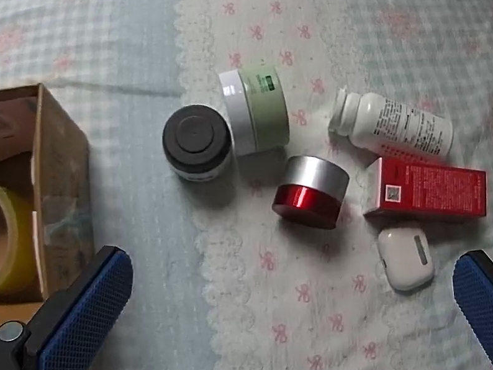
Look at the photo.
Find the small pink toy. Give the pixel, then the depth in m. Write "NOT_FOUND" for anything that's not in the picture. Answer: NOT_FOUND
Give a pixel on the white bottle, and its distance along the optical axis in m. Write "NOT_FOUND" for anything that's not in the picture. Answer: <394, 125>, 0.305 meters
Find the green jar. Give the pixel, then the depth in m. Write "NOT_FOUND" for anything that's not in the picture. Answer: <257, 108>, 0.274 meters
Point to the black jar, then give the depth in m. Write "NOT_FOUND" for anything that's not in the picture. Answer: <195, 143>, 0.275 meters
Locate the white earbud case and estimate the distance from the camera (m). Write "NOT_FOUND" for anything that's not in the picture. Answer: <407, 260>, 0.296 meters
